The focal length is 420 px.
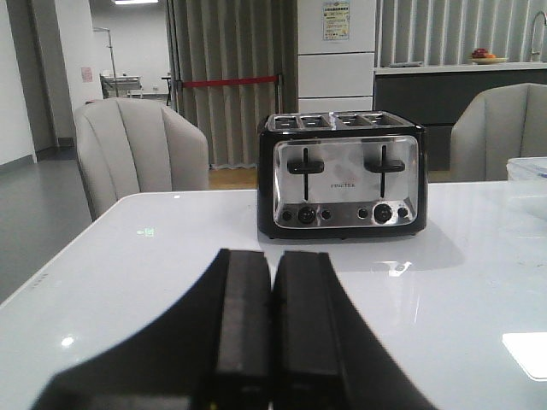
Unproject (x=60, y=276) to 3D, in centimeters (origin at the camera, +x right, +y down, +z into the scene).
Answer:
(-29.1, 12.3, 57.6)

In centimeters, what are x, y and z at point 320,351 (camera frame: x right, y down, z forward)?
(0.8, 3.0, 7.5)

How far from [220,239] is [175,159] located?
0.94 meters

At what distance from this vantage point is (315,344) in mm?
77

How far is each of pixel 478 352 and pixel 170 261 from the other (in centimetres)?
40.1

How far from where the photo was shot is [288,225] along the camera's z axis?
2.088 feet

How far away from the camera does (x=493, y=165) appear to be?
5.588 feet

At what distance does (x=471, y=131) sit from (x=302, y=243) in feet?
4.22

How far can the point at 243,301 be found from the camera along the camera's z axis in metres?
0.09

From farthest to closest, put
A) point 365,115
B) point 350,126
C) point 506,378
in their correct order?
point 365,115
point 350,126
point 506,378

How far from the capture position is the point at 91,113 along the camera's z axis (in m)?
1.37

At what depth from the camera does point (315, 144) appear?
0.61 metres

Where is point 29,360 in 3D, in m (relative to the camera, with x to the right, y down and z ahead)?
(-0.237, 0.169, 0.409)

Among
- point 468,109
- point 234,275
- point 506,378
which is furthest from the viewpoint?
point 468,109

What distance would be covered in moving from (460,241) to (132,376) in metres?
0.65

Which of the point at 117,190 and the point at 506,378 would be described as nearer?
the point at 506,378

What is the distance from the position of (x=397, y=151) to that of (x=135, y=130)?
3.624ft

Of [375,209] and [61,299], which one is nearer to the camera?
[61,299]

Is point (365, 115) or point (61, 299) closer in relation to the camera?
point (61, 299)

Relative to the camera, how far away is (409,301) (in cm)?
48.0

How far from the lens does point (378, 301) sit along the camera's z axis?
1.590ft

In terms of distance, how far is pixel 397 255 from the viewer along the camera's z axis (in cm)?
59.8

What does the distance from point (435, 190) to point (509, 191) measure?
0.466 ft
